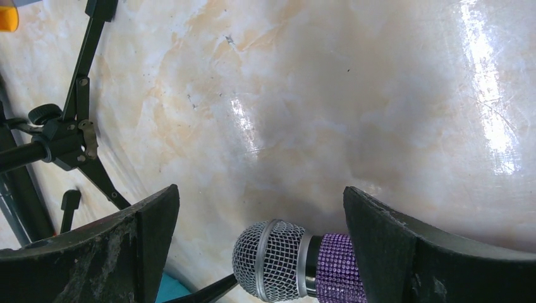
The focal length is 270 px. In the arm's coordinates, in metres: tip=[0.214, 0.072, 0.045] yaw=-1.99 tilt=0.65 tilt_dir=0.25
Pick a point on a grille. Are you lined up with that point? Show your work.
Grille: pixel (272, 259)
Going straight down, the gripper lands at: (284, 167)
Gap right in the image ≈ 0.009 m (measured parallel to the ground, though from here the point appears left of the landing spot)
Gap up in the image ≈ -0.040 m
Image right, in the arm's axes = (cos(yaw), sin(yaw)) = (cos(-1.99), sin(-1.99)) = (-0.407, -0.913)
Image up, in the arm's axes = (-sin(yaw), cos(yaw)) = (0.913, -0.407)
Move = gap right × image right + gap up × image up = 0.009 × (-0.407, -0.913) + (-0.040) × (0.913, -0.407) = (-0.040, 0.008) m
Goal = tip + move = (0.214, 0.072) + (-0.040, 0.008) = (0.174, 0.080) m
Distance to move = √((-0.040)² + 0.008²) = 0.041 m
Lined up (within 0.02 m)? 0.041 ≥ 0.02, so no
